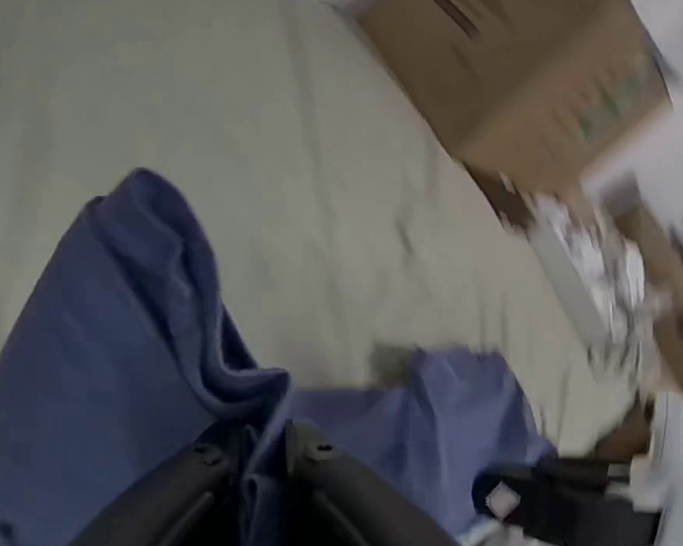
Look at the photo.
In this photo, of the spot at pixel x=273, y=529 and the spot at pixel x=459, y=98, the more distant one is the spot at pixel x=459, y=98.
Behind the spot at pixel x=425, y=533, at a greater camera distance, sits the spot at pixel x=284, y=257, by 33.2 cm.
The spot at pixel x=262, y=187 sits 43.5 cm from the camera.
